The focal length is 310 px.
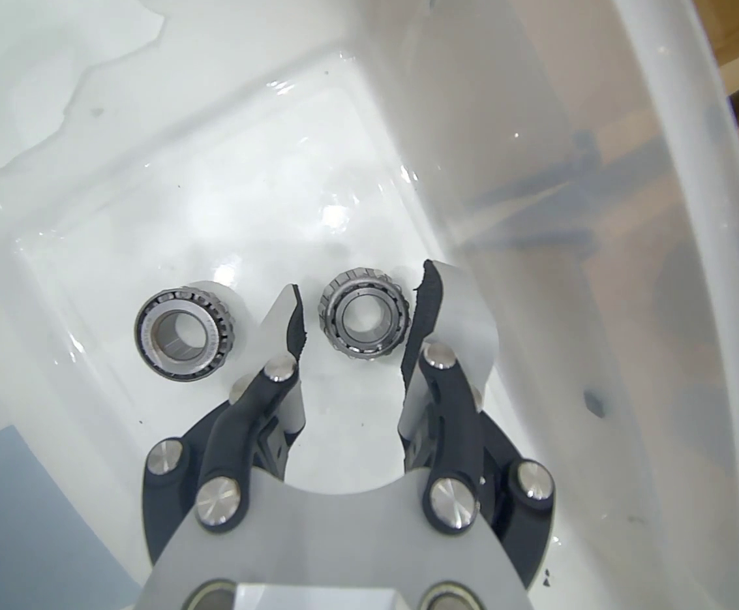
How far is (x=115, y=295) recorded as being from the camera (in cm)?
12.6

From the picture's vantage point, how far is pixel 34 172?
11.3cm

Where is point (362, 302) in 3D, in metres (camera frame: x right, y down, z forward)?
(-0.004, -0.001, 0.135)

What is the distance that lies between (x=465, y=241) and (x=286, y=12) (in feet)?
0.387

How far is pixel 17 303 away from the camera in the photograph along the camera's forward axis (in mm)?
122

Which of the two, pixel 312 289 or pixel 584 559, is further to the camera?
pixel 584 559

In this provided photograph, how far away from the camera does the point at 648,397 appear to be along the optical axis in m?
0.077

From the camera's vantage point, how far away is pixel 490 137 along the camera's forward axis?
81 mm

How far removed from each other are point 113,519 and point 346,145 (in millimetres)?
211

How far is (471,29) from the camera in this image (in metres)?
0.065

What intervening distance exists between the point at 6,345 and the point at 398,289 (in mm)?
178

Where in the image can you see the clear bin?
(659, 216)

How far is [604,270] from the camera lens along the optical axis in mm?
70

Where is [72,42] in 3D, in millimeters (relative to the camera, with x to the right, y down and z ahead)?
(-124, -110, 106)

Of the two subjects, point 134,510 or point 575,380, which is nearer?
point 575,380

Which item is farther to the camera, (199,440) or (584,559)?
(584,559)

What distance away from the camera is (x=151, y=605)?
4.5 centimetres

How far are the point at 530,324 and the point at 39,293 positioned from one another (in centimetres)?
20.4
